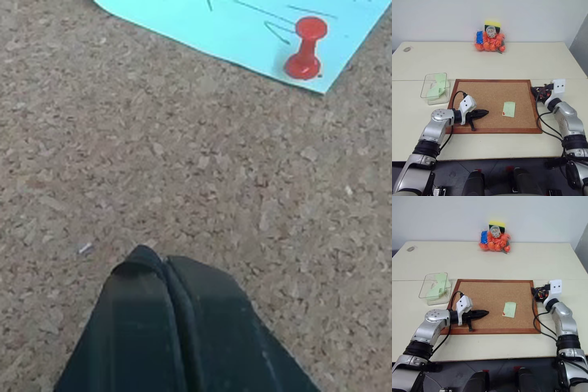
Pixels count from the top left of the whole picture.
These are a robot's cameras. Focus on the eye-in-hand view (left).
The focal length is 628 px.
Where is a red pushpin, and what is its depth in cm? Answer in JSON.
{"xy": [302, 49], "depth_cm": 14.1}
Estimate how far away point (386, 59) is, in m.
0.150
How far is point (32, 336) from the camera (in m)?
0.101
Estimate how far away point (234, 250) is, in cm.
11.3
